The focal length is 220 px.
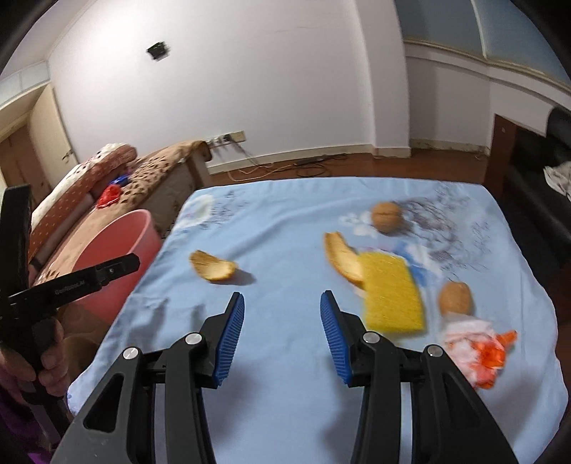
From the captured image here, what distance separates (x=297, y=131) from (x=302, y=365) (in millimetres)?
1656

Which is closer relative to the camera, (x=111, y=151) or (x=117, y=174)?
(x=111, y=151)

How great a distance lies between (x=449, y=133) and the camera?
134.4cm

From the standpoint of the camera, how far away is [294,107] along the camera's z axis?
1388mm

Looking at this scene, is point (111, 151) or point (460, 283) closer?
point (460, 283)

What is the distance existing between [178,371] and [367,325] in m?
0.131

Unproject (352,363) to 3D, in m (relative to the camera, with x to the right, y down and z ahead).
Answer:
(0.024, 0.043, 0.067)

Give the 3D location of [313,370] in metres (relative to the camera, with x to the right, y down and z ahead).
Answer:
(0.023, 0.101, 0.152)

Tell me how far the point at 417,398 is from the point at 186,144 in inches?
41.27

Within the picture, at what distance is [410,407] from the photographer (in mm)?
106

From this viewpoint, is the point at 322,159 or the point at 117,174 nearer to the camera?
the point at 117,174

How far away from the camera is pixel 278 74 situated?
47.79 inches

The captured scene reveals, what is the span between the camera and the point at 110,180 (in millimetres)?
653

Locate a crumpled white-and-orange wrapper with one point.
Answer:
(478, 348)

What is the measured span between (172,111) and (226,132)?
1.716 ft

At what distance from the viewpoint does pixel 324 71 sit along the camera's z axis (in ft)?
3.828

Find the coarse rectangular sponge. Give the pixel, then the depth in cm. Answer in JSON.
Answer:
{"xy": [393, 300], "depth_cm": 15.7}

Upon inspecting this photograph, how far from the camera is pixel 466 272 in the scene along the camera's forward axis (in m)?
0.173

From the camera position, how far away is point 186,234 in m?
0.315
